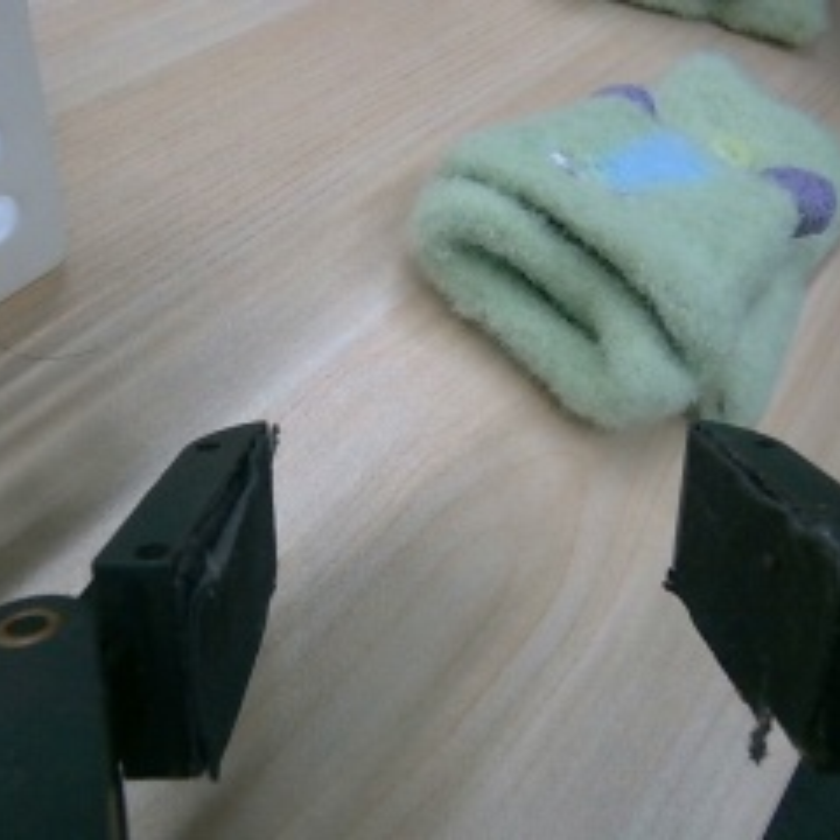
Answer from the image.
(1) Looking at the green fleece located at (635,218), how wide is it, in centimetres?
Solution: 7.8
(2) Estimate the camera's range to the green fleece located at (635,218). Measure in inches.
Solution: 5.6
